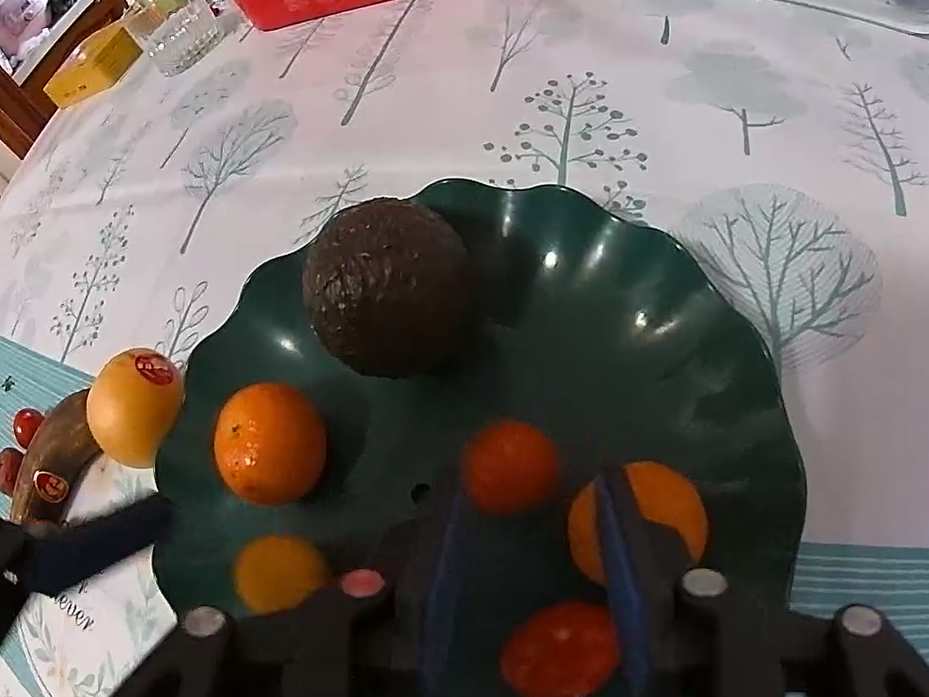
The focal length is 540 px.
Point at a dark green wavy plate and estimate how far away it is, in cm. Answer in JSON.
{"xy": [704, 335], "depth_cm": 17.1}
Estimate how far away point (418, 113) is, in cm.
27.5
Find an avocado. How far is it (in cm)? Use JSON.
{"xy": [389, 292], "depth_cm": 16.1}
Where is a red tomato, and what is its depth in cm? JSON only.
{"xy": [561, 651], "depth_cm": 13.0}
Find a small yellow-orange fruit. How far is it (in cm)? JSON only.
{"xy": [279, 572], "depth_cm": 15.1}
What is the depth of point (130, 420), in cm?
17.9
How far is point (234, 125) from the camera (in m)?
0.316
